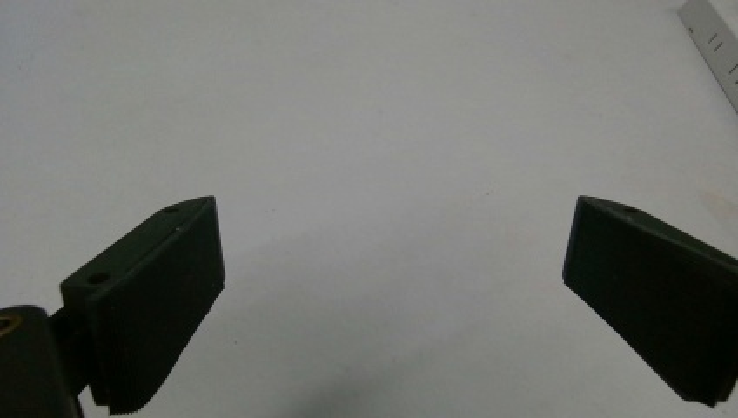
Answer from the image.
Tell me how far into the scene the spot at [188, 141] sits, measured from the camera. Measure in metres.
It's roughly 0.19 metres from the lens.
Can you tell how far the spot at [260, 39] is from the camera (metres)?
The spot at [260, 39] sits about 0.25 metres away.
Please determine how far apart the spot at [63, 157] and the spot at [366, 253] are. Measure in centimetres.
Approximately 15 centimetres.
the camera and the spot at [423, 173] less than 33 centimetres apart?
yep
